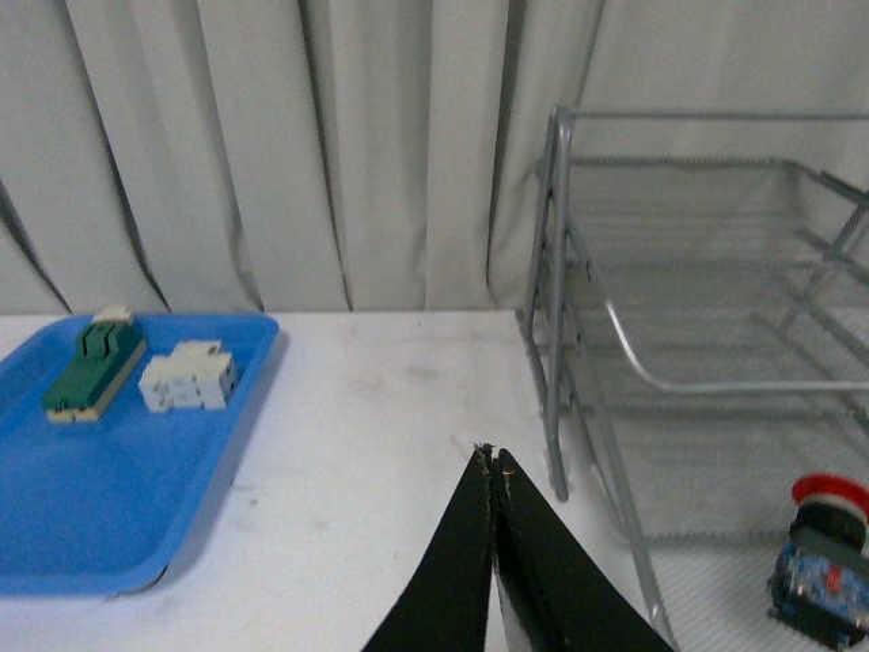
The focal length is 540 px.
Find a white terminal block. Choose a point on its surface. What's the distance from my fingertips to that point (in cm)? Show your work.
Where the fingertips would meet: at (481, 448), depth ≈ 10.2 cm
White terminal block: at (197, 376), depth ≈ 50.5 cm
Ahead = object depth − fingertip depth = 50.5 − 10.2 = 40.3 cm
Right of the fingertips ≈ -23.0 cm
Down from the fingertips ≈ 1.9 cm
Total distance = √(ahead² + right² + down²) = √(40.3² + (-23.0)² + 1.9²) = 46.4 cm
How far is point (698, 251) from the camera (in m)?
0.598
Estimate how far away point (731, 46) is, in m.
0.488
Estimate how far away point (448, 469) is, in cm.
46.1
